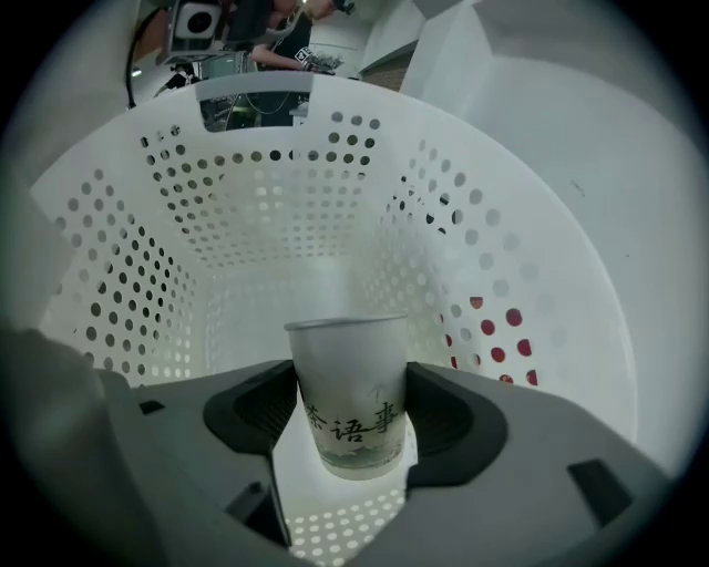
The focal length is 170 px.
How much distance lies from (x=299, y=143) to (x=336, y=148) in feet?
0.098

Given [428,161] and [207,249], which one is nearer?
[428,161]

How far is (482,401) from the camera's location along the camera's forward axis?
3.8cm

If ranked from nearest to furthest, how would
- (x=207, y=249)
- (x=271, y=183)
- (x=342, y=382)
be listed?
(x=342, y=382), (x=271, y=183), (x=207, y=249)

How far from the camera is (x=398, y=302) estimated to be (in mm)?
157

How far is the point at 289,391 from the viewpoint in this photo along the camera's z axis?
0.246ft

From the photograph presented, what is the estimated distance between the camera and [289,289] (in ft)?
0.669

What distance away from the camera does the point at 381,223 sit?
16.9 centimetres

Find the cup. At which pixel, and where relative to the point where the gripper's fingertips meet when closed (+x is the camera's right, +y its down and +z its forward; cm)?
(343,354), offset (0.3, -2.3, -4.3)

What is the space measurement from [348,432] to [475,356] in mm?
82

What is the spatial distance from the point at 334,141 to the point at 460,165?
96 millimetres

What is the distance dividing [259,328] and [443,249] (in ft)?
0.664

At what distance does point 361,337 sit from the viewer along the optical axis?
6.4 centimetres

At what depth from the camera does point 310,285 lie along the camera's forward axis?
0.211m

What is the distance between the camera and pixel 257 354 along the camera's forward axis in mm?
166

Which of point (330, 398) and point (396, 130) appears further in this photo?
point (396, 130)

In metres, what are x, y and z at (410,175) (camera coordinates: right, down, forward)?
(0.045, -0.084, 0.117)

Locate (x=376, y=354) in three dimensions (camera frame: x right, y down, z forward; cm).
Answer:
(0.9, 3.1, 6.5)
